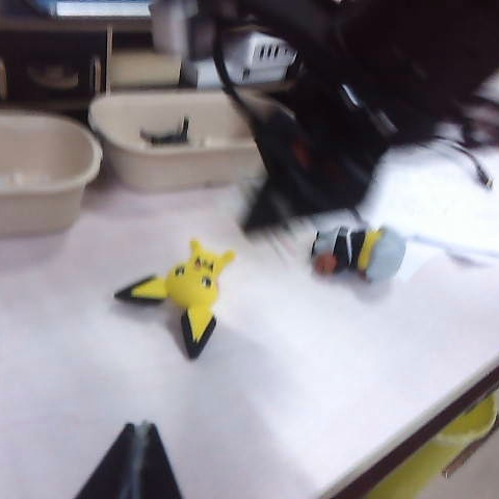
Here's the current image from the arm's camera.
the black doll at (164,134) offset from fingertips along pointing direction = 39.7 centimetres
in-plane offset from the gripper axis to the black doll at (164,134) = 1.8 centimetres left / 4.6 centimetres down
